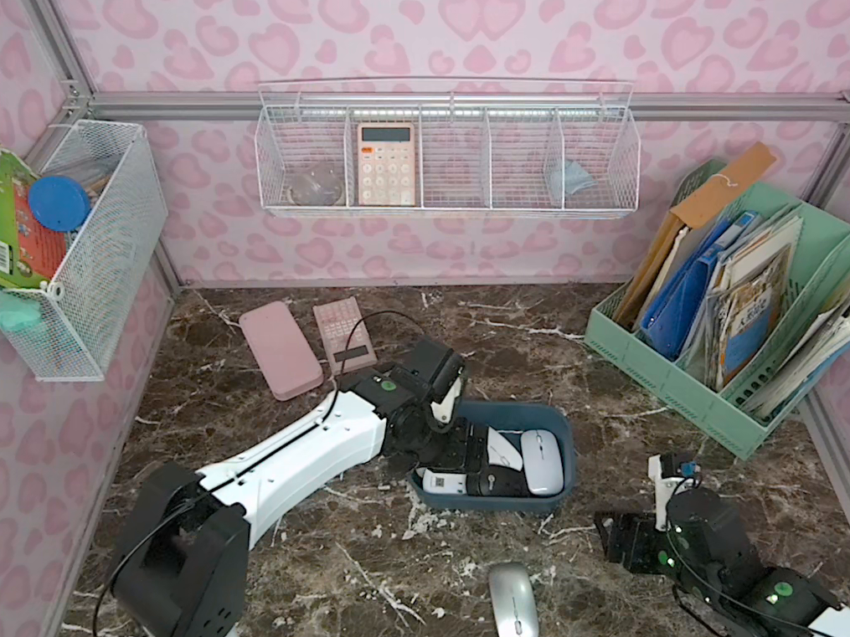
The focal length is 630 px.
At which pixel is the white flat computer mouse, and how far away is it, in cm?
(499, 452), 95.7 cm
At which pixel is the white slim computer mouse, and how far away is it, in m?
(543, 469), 0.952 m
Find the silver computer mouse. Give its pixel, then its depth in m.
(512, 593), 0.866 m
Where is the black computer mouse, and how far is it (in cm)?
(497, 482), 90.4 cm
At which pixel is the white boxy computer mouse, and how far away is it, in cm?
(434, 482), 90.6 cm
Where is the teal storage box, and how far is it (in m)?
(507, 416), 1.004 m
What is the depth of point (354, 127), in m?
0.96
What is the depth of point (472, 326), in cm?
116.4
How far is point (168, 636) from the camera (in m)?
0.46
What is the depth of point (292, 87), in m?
0.96
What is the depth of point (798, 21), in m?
0.90
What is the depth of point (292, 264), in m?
1.24
